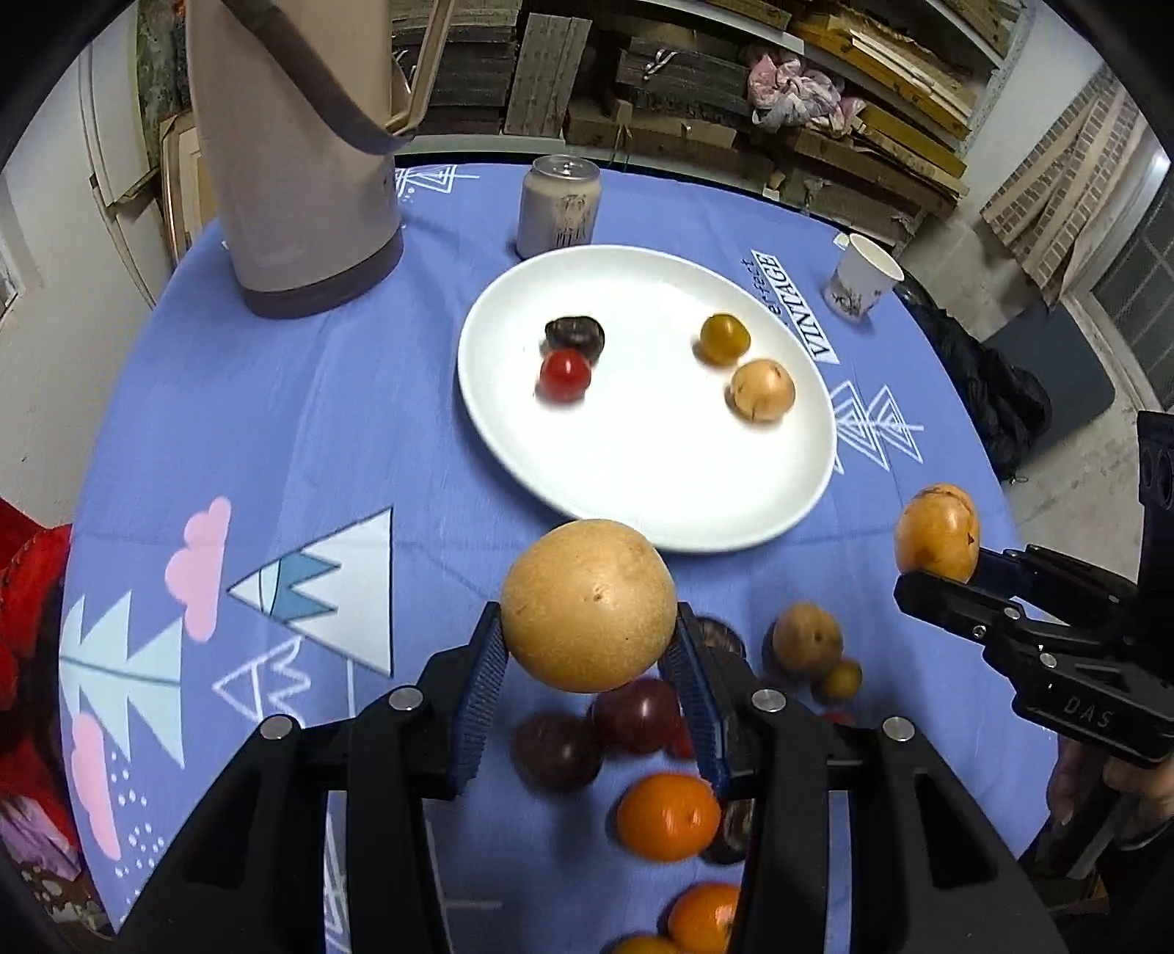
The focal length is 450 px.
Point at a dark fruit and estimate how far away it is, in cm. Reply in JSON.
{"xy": [574, 336], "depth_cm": 27.3}
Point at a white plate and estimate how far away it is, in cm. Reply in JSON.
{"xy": [661, 514], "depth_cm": 25.5}
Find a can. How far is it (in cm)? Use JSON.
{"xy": [560, 206], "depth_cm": 29.0}
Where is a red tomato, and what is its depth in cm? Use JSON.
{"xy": [566, 375], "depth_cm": 25.7}
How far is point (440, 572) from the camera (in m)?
0.224
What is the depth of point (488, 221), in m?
0.363
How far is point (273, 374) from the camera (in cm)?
25.6
